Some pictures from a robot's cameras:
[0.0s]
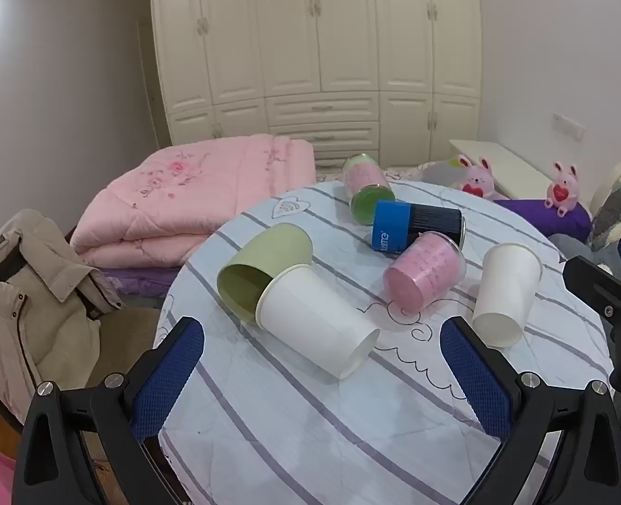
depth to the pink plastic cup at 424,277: 9.9 inches
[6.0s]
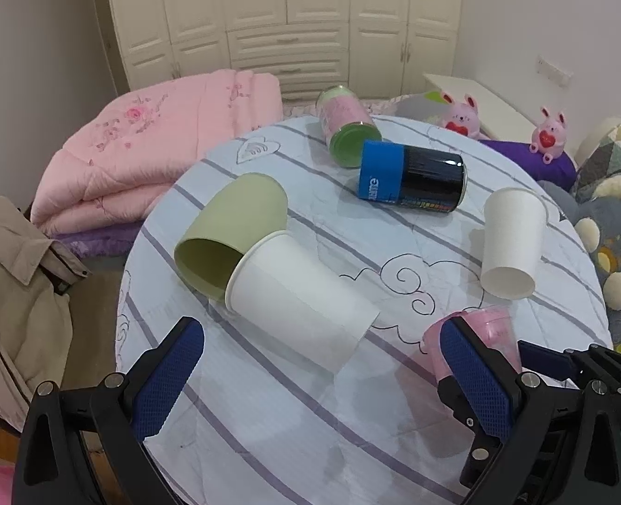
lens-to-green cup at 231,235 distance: 7.3 inches
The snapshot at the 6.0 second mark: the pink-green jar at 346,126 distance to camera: 11.8 inches
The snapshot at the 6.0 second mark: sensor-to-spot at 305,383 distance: 7.4 inches
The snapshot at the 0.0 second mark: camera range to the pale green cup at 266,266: 9.7 inches
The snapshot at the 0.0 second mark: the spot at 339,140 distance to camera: 75.4 inches
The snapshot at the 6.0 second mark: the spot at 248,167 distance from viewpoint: 13.8 inches
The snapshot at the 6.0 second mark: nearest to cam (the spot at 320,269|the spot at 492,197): the spot at 320,269
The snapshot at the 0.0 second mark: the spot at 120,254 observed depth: 34.1 inches
